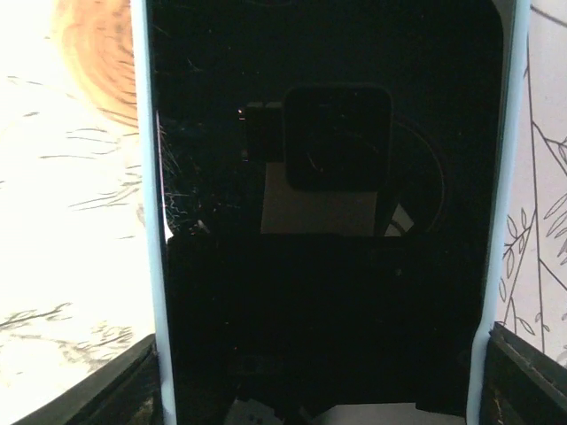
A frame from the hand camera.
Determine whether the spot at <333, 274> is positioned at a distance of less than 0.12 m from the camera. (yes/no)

yes

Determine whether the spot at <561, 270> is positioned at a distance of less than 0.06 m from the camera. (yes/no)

no

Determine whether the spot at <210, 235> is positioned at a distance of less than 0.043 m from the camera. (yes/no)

no

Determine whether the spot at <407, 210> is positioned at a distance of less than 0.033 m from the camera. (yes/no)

no

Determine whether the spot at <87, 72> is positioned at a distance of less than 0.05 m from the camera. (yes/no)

no

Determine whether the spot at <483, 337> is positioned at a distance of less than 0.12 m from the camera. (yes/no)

yes

